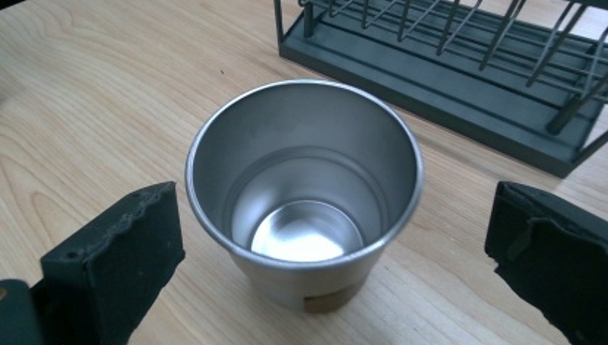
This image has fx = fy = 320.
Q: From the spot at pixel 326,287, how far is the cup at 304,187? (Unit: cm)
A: About 7.6 cm.
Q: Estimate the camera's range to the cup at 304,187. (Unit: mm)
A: About 177 mm.
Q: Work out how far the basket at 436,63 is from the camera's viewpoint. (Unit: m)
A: About 0.231 m.
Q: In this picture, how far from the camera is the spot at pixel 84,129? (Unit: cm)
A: About 23.4 cm.
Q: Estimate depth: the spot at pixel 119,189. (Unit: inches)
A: About 8.0 in.
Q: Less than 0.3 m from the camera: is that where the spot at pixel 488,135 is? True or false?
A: True.
